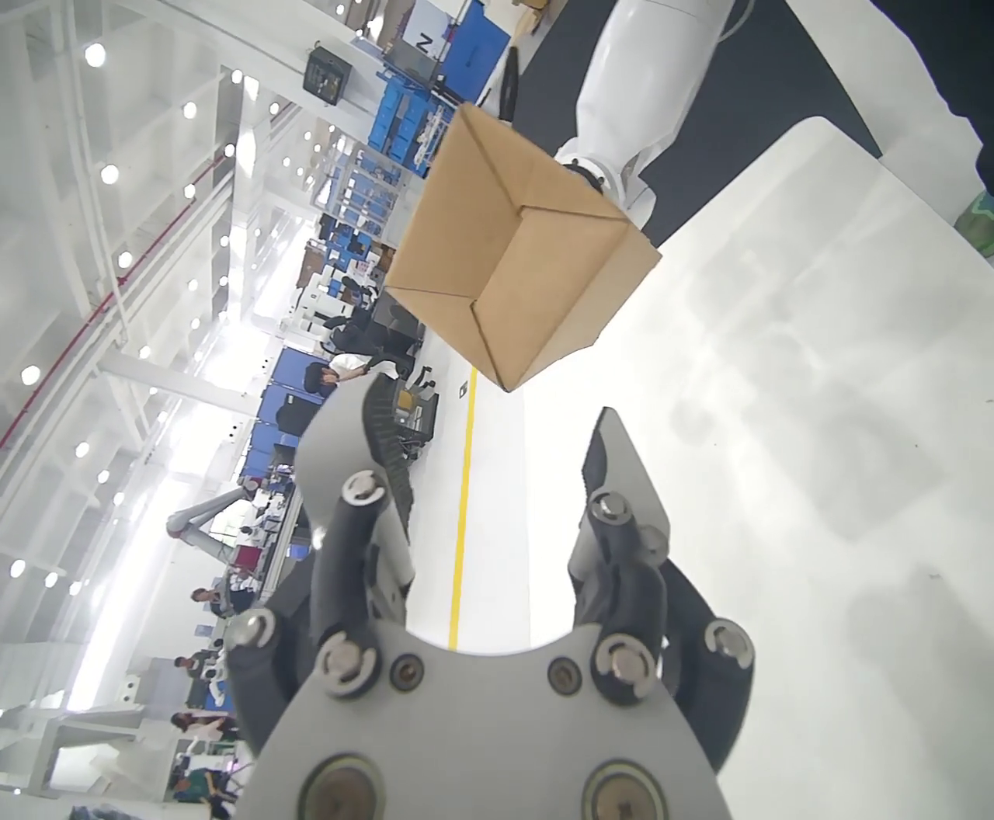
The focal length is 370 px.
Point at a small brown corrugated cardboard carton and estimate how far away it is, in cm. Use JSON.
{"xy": [512, 260], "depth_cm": 14.9}
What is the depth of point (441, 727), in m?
0.05
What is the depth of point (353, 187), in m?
5.20
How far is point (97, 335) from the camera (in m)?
4.98
